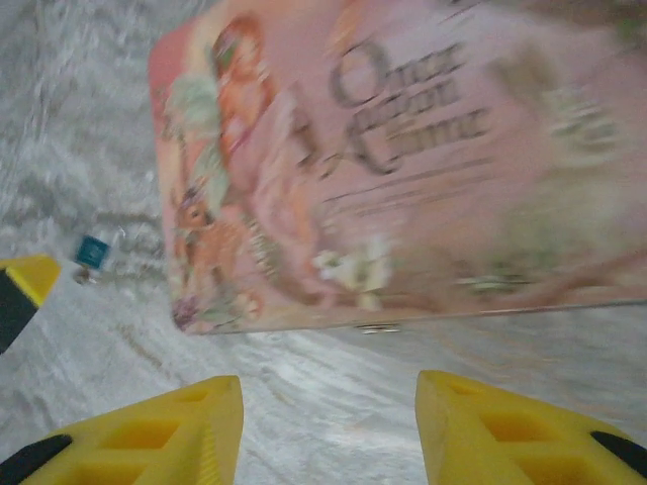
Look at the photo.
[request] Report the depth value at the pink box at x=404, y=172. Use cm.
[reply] 16.4 cm
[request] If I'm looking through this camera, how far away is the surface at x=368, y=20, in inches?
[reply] 6.7 in
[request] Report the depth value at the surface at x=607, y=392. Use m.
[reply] 0.200 m
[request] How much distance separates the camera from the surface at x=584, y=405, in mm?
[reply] 205 mm
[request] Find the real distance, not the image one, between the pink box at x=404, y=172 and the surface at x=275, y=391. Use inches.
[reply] 8.2 in
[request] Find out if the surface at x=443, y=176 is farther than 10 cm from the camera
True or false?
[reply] True
